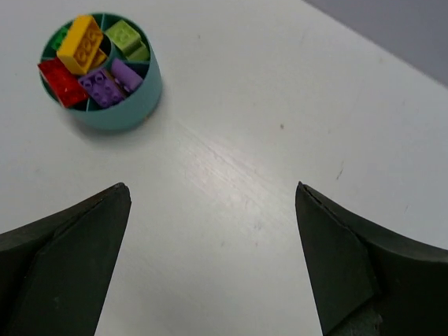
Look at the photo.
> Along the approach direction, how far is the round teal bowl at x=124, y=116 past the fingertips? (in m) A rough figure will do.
approximately 0.23 m
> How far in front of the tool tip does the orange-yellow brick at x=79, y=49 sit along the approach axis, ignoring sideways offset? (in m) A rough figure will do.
approximately 0.24 m
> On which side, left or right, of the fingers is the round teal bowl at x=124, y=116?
left
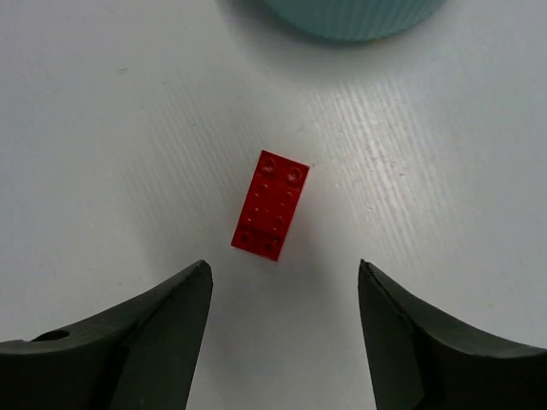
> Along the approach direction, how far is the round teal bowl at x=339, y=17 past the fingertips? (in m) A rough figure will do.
approximately 0.11 m
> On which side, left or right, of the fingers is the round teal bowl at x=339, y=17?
right
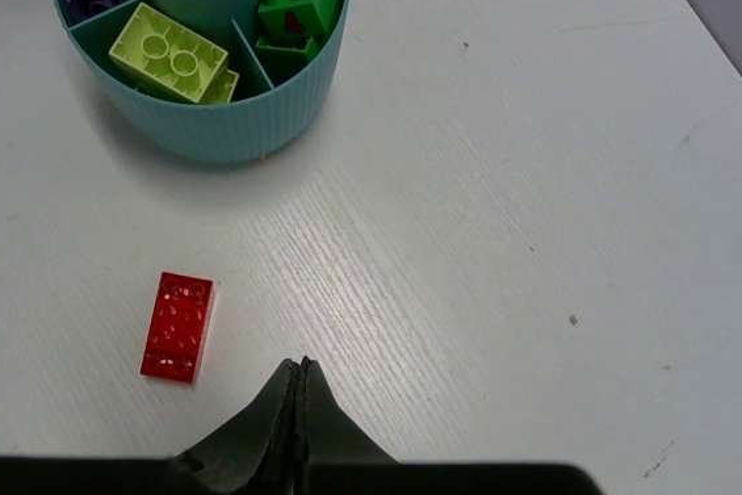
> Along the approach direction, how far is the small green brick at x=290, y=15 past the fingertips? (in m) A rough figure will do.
approximately 0.19 m
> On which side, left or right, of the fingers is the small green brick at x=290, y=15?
left
